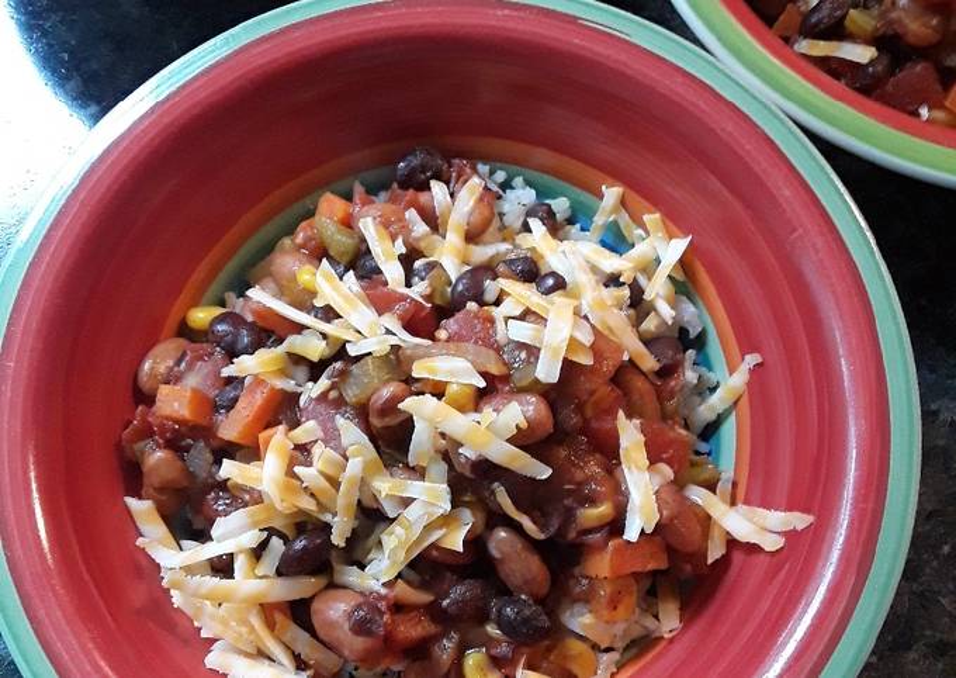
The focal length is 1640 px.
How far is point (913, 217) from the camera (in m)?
0.396
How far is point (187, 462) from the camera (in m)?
0.347
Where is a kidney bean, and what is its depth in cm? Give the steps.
Position in the image: (518, 563)
Opposite edges: (491, 531), (544, 595)
Size in the image = √((544 − 491)² + (595 − 531)²) = 83 px
Actual size ≈ 1.6 cm
Distance from the camera = focal length × actual size / size in the image = 1640 × 1.6 / 83 = 31.6 cm
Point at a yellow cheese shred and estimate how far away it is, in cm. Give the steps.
Position in the image: (474, 436)
Opposite edges: (408, 398), (547, 476)
Size in the image = √((547 − 408)² + (476 − 398)²) = 159 px
Actual size ≈ 3.0 cm
Distance from the camera = focal length × actual size / size in the image = 1640 × 3.0 / 159 = 30.9 cm
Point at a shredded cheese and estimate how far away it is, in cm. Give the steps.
Position in the image: (245, 588)
Opposite edges: (163, 585), (321, 590)
Size in the image = √((321 − 163)² + (590 − 585)²) = 158 px
Actual size ≈ 3.1 cm
Distance from the camera = focal length × actual size / size in the image = 1640 × 3.1 / 158 = 32.2 cm
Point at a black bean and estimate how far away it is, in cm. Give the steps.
Position in the image: (520, 619)
Opposite edges: (495, 604), (547, 635)
Size in the image = √((547 − 495)² + (635 − 604)²) = 61 px
Actual size ≈ 1.2 cm
Distance from the camera = focal length × actual size / size in the image = 1640 × 1.2 / 61 = 32.3 cm
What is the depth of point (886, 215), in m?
0.396
